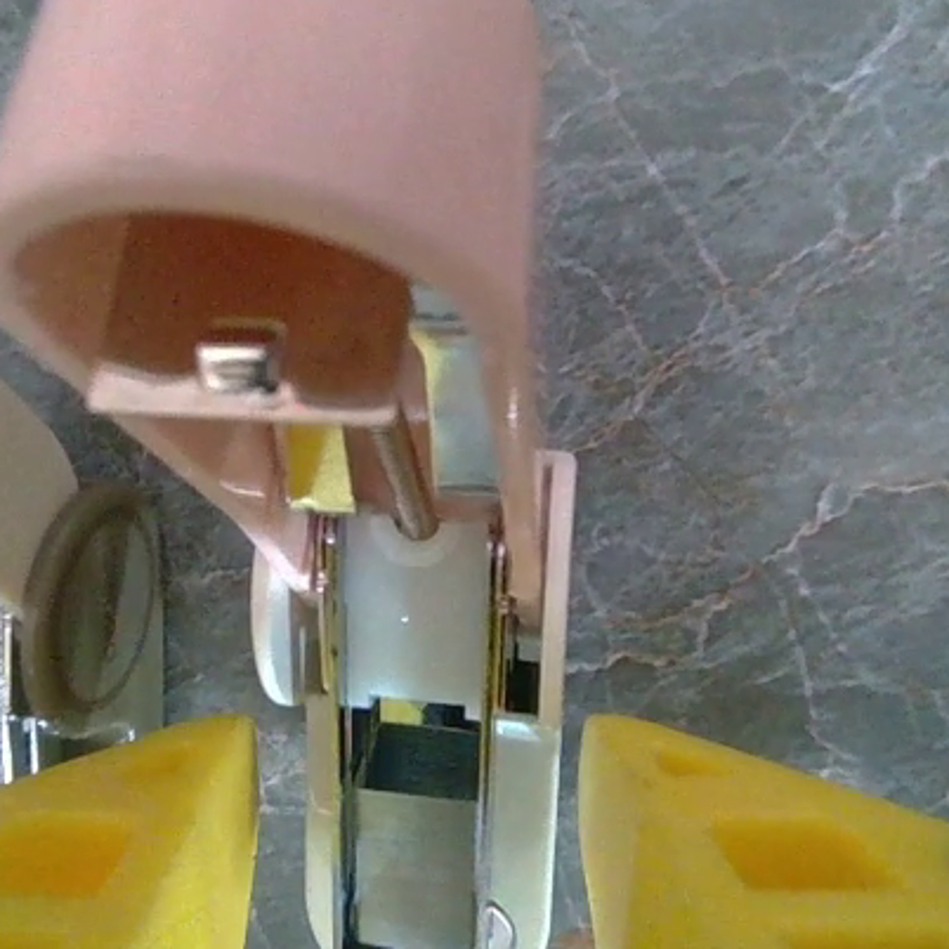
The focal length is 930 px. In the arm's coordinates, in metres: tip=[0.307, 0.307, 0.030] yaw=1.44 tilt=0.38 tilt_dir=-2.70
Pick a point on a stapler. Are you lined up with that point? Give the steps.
Stapler: pixel (409, 636)
Spot straight below the gripper: (421, 759)
Error right in the image ≈ 0.000 m
Error up in the image ≈ 0.016 m
Image right, in the arm's axes = (cos(yaw), sin(yaw)) = (cos(1.44), sin(1.44)) = (0.130, 0.991)
Image up, in the arm's axes = (-sin(yaw), cos(yaw)) = (-0.991, 0.130)
Move = error right * image right + error up * image up = 0.000 * (0.130, 0.991) + 0.016 * (-0.991, 0.130) = (-0.016, 0.002) m
New position = tip + move = (0.307, 0.307) + (-0.016, 0.002) = (0.291, 0.309) m
Length of the move = sqrt((-0.016)^2 + 0.002^2) = 0.016 m
Lined up (within 0.02 m)? 0.016 < 0.02, so yes
